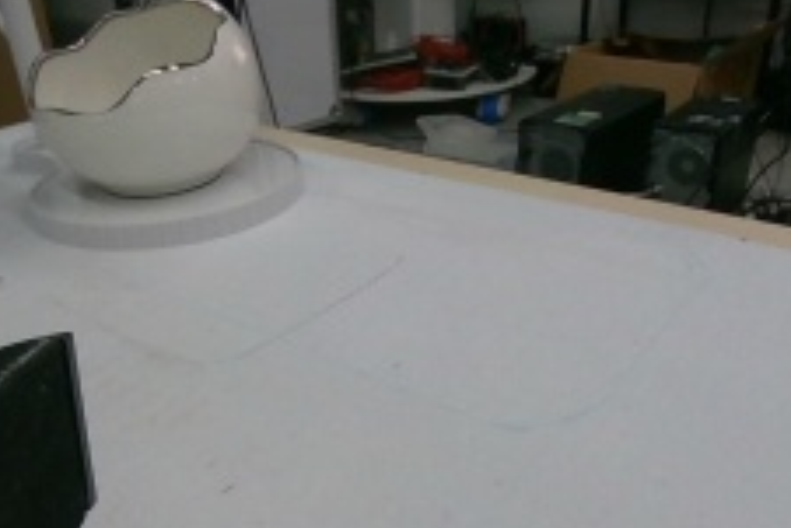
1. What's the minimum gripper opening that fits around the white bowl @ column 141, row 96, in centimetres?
12.7 cm
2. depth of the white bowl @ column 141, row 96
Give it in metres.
0.393 m
